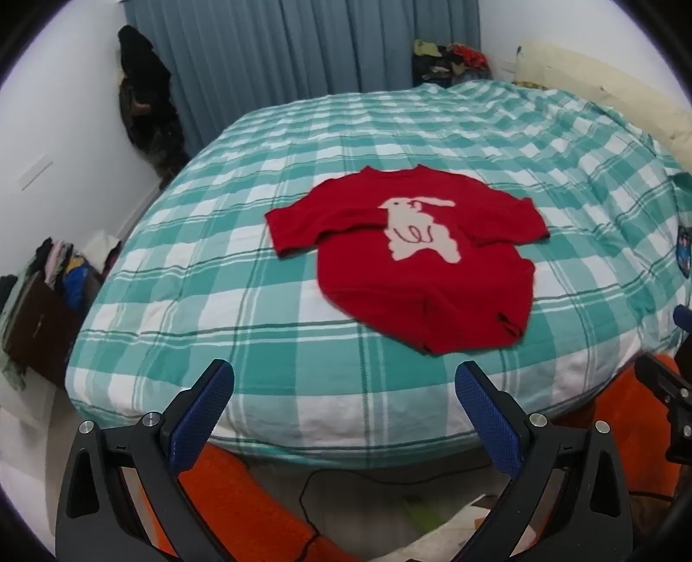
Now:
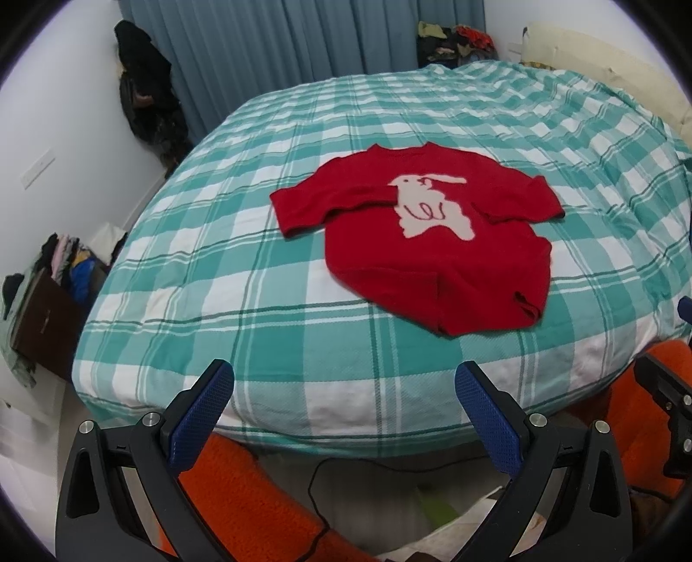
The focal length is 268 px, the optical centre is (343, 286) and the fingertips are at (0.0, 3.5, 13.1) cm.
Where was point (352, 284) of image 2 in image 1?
[342, 304]
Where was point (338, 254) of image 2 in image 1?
[330, 275]
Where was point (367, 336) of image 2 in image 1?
[357, 353]
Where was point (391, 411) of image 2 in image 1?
[378, 424]
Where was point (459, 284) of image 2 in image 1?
[444, 305]
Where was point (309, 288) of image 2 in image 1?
[301, 307]
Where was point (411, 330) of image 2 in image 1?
[398, 348]
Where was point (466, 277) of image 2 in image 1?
[450, 298]
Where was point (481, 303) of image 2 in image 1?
[465, 323]
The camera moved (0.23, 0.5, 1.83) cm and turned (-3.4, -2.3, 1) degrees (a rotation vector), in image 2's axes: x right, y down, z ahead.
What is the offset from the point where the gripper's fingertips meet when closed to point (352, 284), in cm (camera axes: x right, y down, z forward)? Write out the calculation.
Same point in image 1: (342, 304)
Lens distortion: small
Without the rotation = (342, 304) rotated by (3.4, 2.3, -1) degrees = (353, 288)
Shift in y = 288 - 284 = 4 px, too small to triangulate
Depth ≈ 31.9 cm
Right of the camera = (x - centre x) * depth / focal length = (352 - 343) * 31.9 / 268 = 1.1 cm
Down from the camera = (y - centre y) * depth / focal length = (284 - 286) * 31.9 / 268 = -0.2 cm
From the fingertips = (right, down, depth) - fingertips = (1.1, -0.2, 31.9) - (0.0, 3.5, 13.1) = (1.1, -3.7, 18.8) cm
Between the fingers? no
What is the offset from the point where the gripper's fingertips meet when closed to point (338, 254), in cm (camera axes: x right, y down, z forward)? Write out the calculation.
Same point in image 1: (330, 275)
Lens distortion: small
Without the rotation = (330, 275) rotated by (3.4, 2.3, -1) degrees = (340, 259)
Shift in y = 259 - 254 = 5 px, too small to triangulate
Depth ≈ 35.3 cm
Right of the camera = (x - centre x) * depth / focal length = (338 - 343) * 35.3 / 268 = -0.7 cm
Down from the camera = (y - centre y) * depth / focal length = (254 - 286) * 35.3 / 268 = -4.2 cm
From the fingertips = (right, down, depth) - fingertips = (-0.7, -4.2, 35.3) - (0.0, 3.5, 13.1) = (-0.7, -7.7, 22.2) cm
Between the fingers? no
